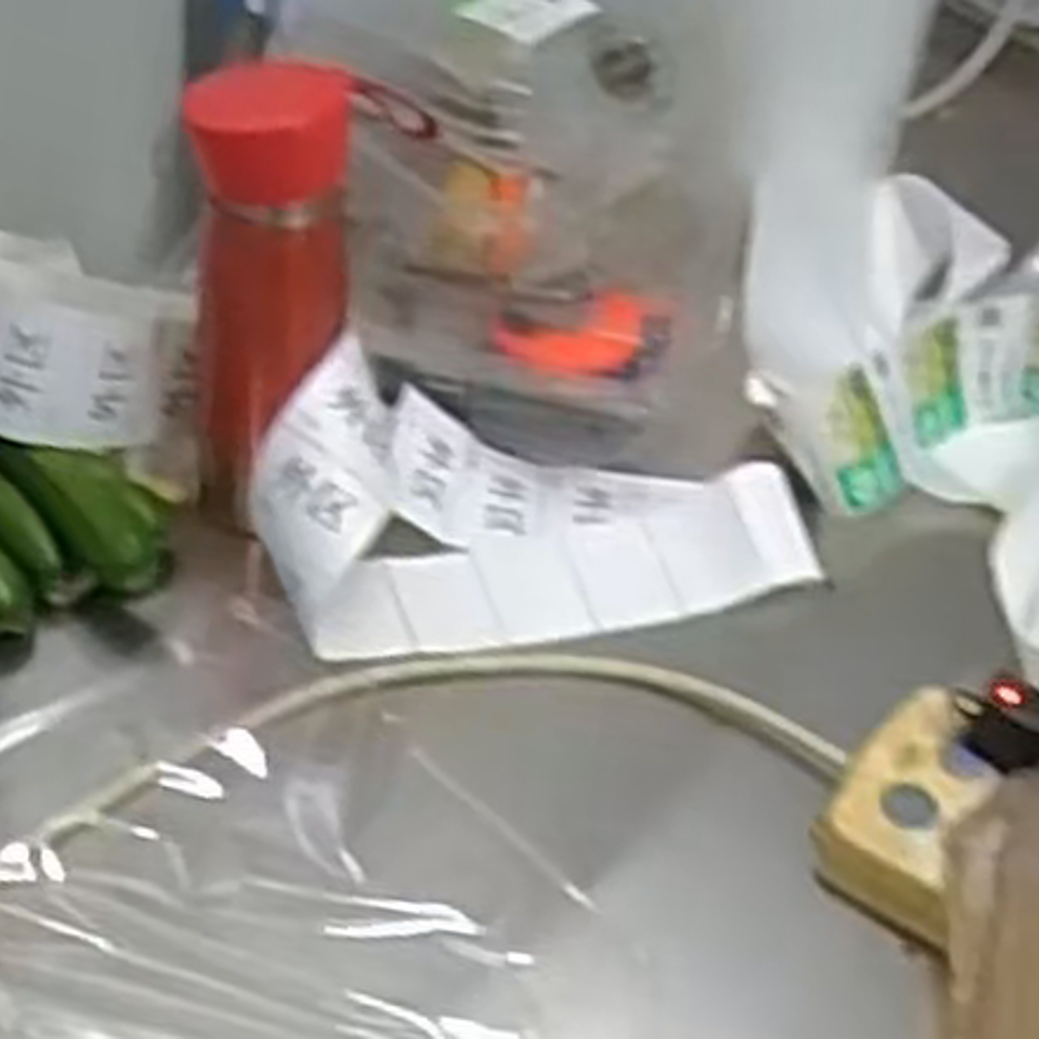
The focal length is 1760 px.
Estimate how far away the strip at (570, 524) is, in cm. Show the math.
Edge pixels: (279, 412), (823, 578)
Physical size ≈ 25.6 cm
Apparent size = sqrt((823 - 279)^2 + (578 - 412)^2) = 569 px
Distance = focal length * physical size / apparent size = 1760 * 25.6 / 569 = 79.2 cm
